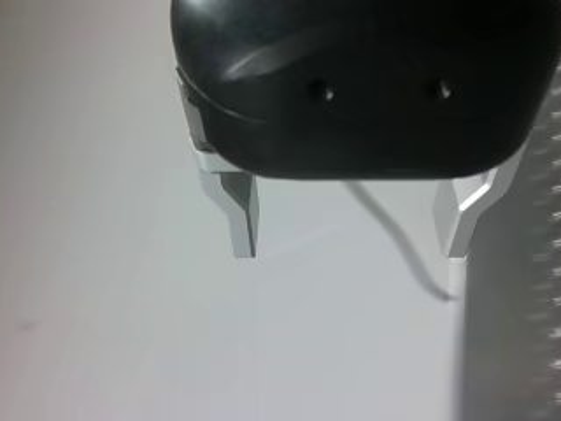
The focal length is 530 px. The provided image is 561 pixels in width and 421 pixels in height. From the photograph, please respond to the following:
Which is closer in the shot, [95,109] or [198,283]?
[198,283]

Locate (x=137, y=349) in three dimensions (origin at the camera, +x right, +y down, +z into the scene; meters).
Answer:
(-0.109, 0.107, 0.412)

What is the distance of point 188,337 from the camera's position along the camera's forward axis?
0.405 meters

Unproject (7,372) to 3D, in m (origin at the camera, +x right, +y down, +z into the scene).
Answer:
(-0.217, 0.130, 0.435)

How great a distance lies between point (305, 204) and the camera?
42.2 cm

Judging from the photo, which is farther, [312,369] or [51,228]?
[51,228]

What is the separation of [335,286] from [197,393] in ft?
0.415

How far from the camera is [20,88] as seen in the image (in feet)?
1.828

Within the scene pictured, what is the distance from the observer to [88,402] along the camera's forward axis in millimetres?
406

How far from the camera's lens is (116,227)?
1.516 ft

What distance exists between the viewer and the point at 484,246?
364mm

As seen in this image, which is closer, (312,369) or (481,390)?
(481,390)

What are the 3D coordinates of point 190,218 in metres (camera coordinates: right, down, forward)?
(-0.075, 0.007, 0.446)

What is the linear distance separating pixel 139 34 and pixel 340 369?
0.383m

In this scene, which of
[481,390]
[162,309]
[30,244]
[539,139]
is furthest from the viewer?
[30,244]

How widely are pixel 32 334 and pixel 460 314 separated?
336 mm

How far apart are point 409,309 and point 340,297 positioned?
5.0 centimetres

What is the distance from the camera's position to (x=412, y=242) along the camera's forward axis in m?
0.385

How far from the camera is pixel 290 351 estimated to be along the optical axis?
14.93 inches

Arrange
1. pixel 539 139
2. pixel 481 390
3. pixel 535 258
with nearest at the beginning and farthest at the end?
pixel 481 390
pixel 535 258
pixel 539 139

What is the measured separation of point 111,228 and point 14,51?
0.838 ft

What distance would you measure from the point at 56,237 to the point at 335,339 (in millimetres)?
262

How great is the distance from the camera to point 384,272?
0.382 metres
